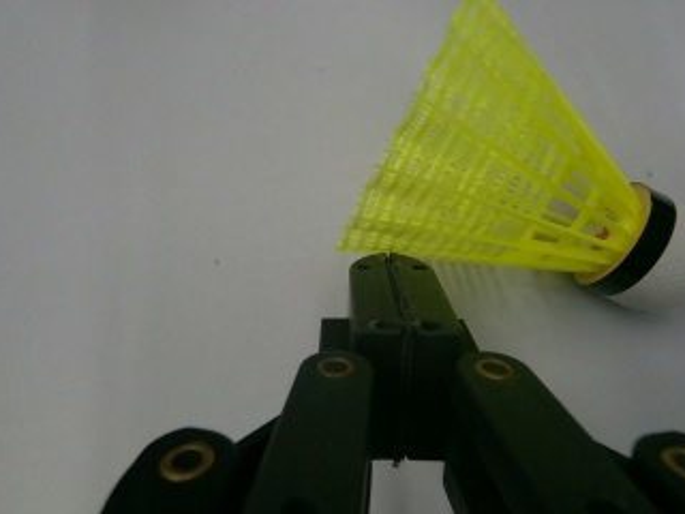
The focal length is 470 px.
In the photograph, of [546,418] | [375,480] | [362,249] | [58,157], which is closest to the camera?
[546,418]

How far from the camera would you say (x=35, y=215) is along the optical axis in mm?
152

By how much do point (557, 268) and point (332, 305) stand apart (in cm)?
5.7

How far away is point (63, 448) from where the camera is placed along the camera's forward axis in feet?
0.413

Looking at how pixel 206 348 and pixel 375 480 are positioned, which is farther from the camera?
pixel 206 348

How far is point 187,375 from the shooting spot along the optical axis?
0.417 feet

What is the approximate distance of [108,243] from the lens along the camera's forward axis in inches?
5.70

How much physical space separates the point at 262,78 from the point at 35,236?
3.57 inches

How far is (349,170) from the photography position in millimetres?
141

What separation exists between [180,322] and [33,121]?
0.100 m

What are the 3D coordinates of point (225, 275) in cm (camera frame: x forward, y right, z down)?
(13.5, -3.4, 0.5)

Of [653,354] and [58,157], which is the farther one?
[58,157]

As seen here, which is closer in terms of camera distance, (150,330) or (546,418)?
(546,418)

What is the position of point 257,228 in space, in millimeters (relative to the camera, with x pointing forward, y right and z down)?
(139, -25, -9)

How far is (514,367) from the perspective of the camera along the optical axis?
7.0cm

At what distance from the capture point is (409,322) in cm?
7.6

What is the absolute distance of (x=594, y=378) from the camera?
4.44 inches

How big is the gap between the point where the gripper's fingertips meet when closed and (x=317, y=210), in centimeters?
3.6

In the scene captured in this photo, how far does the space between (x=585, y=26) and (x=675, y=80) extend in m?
0.031

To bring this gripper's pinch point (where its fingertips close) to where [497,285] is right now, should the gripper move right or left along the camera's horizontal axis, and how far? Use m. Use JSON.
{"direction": "right", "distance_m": 0.033}

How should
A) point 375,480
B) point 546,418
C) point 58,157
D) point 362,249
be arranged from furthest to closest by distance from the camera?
1. point 58,157
2. point 362,249
3. point 375,480
4. point 546,418

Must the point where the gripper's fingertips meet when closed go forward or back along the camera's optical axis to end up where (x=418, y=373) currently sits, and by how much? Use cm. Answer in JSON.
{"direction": "back", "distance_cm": 3.8}

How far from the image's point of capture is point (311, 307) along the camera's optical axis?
0.128 m

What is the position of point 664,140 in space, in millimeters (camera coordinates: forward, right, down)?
(131, 91, -33)

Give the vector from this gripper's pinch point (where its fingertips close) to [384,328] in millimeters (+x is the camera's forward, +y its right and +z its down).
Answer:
(-37, -1, 5)

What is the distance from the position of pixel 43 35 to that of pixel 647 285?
0.220m

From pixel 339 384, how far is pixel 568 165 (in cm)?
6.8
